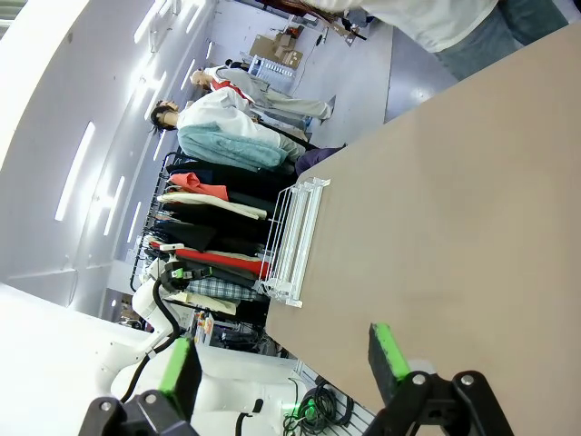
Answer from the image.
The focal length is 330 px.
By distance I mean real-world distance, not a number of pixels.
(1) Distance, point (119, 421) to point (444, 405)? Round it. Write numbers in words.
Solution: eleven centimetres
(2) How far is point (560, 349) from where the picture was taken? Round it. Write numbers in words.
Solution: twenty-four centimetres
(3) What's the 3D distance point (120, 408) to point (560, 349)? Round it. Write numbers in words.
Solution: thirty-eight centimetres
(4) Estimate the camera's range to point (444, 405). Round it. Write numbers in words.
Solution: ten centimetres
